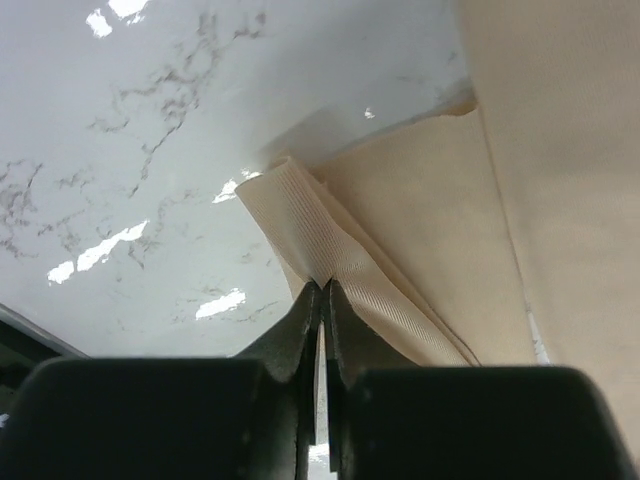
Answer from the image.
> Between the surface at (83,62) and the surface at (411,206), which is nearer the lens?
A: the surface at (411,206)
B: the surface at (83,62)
B
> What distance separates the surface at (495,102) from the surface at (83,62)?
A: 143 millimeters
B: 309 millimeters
A
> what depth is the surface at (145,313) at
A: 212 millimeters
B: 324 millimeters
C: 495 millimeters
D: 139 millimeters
A
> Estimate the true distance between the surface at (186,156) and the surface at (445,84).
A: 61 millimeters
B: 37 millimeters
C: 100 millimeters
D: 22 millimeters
C
